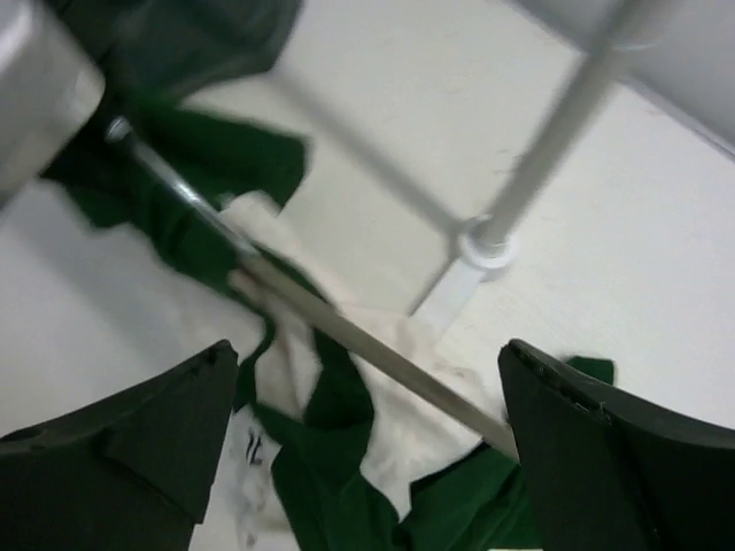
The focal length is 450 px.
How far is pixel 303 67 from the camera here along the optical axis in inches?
19.31

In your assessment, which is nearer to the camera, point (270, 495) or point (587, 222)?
point (270, 495)

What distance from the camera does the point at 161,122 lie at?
0.193 meters

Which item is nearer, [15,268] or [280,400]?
[280,400]

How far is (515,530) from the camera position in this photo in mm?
346

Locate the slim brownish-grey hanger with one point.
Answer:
(345,327)

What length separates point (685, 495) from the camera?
61mm

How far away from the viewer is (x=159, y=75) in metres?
0.460

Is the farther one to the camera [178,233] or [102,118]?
[178,233]

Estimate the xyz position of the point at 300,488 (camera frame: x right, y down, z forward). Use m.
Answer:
(-0.047, 0.135, 0.288)

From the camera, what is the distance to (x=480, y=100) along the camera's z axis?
498mm

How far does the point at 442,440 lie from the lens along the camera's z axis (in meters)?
0.314

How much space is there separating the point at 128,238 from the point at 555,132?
36.5 centimetres

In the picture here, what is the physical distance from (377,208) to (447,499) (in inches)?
10.41

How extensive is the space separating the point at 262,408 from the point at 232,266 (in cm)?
14.9

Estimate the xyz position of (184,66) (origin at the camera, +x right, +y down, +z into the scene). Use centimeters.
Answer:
(-19.6, -22.1, 46.5)

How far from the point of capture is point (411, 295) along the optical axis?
1.375 ft

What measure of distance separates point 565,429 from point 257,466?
25.3cm
